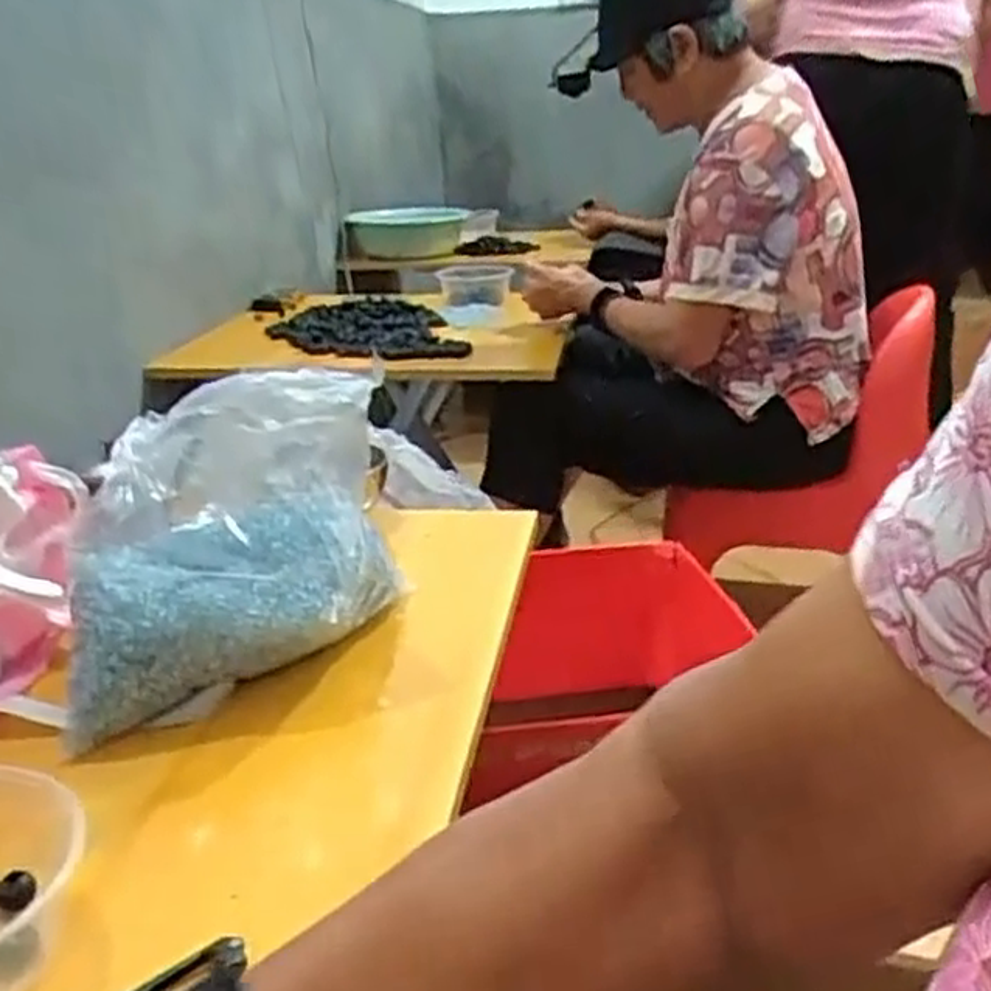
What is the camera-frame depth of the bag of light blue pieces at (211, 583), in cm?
64.5
